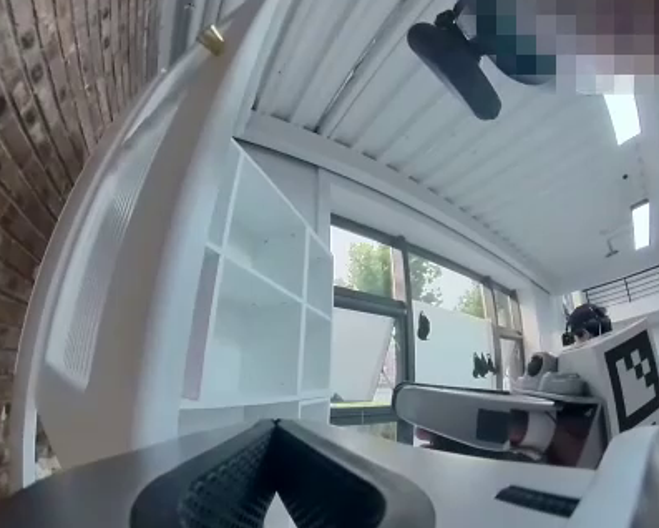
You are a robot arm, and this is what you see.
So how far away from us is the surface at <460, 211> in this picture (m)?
2.6
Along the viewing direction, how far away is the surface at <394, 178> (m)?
2.1
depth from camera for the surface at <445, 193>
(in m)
2.4
